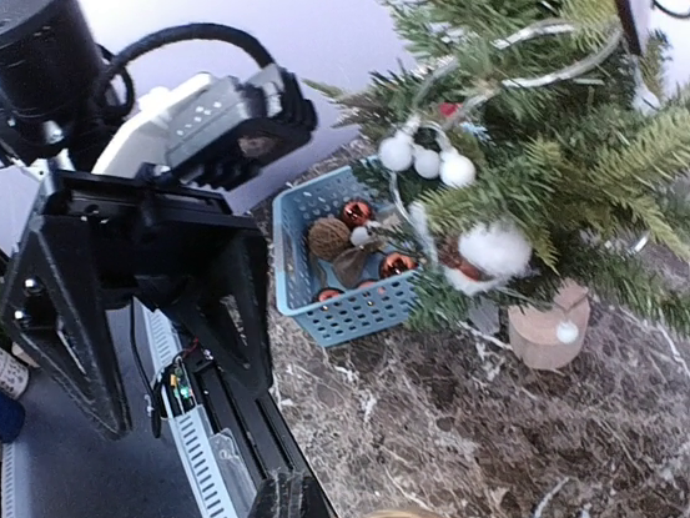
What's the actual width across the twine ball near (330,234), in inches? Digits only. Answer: 2.1
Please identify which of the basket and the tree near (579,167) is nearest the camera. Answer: tree
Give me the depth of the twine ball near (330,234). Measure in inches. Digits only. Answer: 20.5
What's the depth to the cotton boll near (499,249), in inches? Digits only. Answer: 6.8
